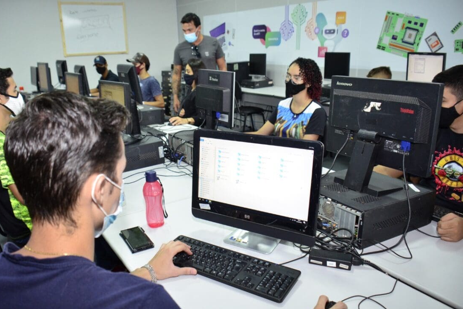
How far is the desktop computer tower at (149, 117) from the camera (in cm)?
318.9
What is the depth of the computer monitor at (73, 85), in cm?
357.8
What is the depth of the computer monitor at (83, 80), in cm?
387.1
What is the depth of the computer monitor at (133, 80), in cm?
305.7
